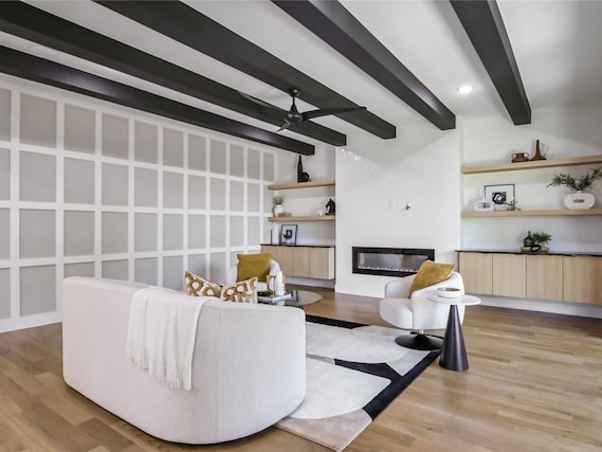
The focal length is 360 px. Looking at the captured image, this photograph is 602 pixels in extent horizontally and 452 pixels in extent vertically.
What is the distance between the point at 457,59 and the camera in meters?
3.51

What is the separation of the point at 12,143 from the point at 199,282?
3263mm

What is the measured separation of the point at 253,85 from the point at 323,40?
1418mm

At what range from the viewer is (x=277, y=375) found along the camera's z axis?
2111 mm

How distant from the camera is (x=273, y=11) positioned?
275cm

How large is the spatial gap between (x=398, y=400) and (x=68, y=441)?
1984 millimetres

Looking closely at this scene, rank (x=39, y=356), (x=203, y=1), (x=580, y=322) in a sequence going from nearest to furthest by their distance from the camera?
(x=203, y=1) → (x=39, y=356) → (x=580, y=322)

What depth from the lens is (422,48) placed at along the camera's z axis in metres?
3.30

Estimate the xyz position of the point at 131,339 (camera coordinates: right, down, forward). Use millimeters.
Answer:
(-959, 642, 2081)

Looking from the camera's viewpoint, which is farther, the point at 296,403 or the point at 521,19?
the point at 521,19

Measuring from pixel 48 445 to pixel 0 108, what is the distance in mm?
3795

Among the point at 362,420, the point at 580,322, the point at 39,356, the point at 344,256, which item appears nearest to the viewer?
the point at 362,420

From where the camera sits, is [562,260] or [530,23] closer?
[530,23]

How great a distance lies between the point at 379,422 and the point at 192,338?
4.08ft

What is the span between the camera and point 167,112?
469 cm

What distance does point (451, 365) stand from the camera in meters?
2.93

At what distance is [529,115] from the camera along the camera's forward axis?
4775 mm

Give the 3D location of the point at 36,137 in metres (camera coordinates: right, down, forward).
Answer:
(-3.11, -1.05, 4.36)

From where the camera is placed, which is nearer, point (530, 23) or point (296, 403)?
point (296, 403)

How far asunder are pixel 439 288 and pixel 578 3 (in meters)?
2.46

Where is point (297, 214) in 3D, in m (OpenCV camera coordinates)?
(-0.06, -0.24, 7.53)

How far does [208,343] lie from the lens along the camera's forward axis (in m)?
1.84

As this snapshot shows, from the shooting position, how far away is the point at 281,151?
304 inches
